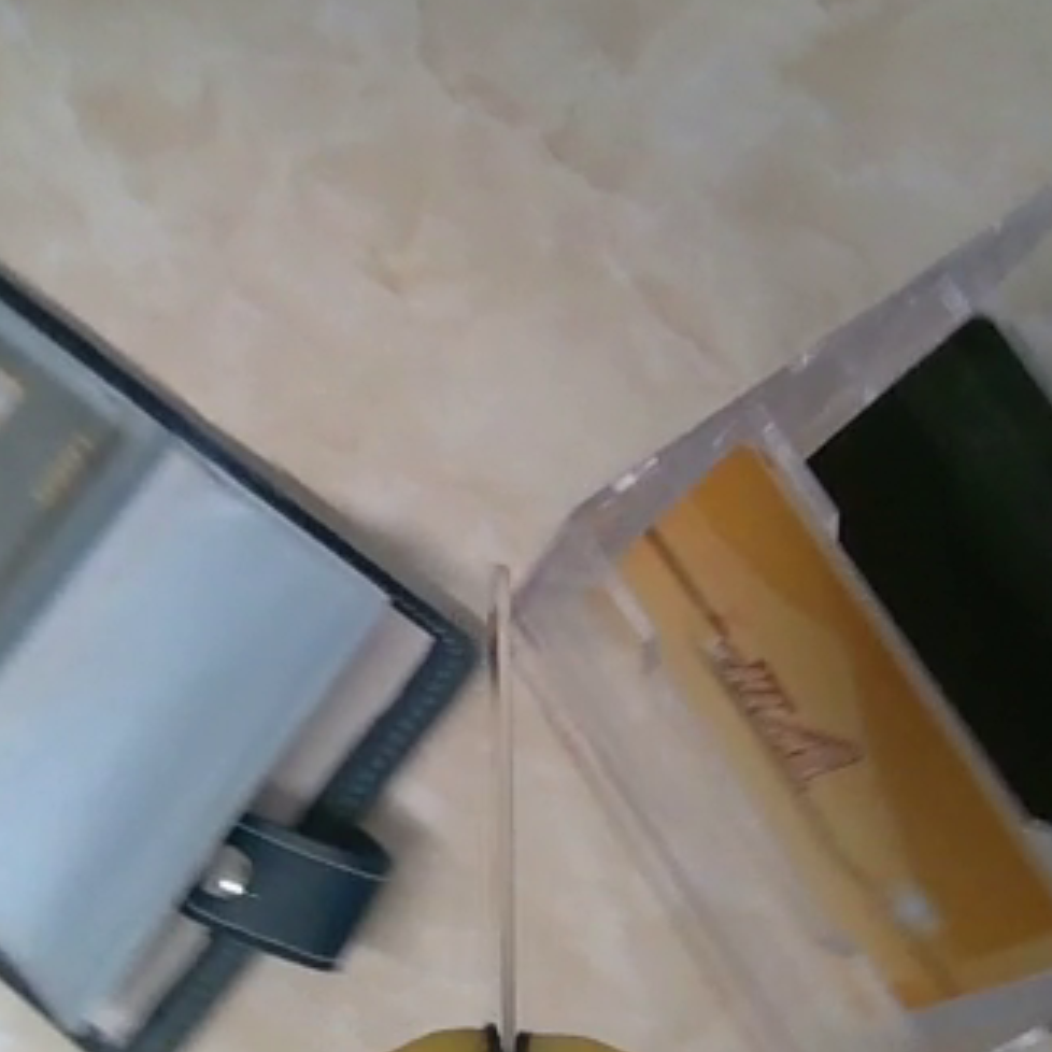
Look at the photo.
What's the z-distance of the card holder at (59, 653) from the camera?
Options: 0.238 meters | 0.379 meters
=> 0.238 meters
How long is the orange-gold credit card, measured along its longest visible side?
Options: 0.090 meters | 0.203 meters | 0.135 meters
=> 0.090 meters
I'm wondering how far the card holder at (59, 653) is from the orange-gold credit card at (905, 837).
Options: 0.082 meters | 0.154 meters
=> 0.154 meters
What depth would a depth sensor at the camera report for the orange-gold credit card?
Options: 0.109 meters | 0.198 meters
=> 0.198 meters
